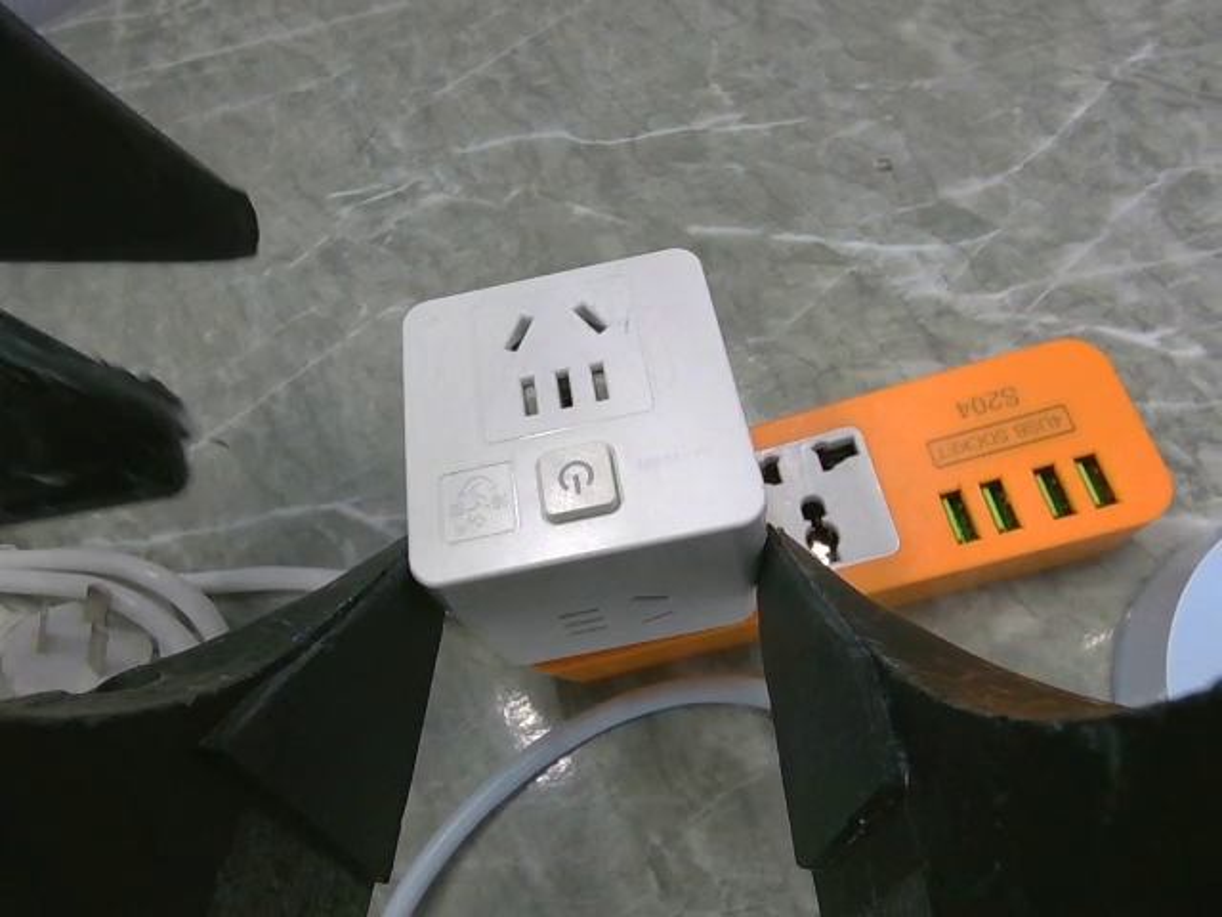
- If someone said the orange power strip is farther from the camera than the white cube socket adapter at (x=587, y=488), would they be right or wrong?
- right
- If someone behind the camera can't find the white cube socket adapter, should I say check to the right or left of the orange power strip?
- left
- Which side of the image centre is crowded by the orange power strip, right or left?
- right
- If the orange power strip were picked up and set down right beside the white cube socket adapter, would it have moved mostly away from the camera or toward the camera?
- toward the camera
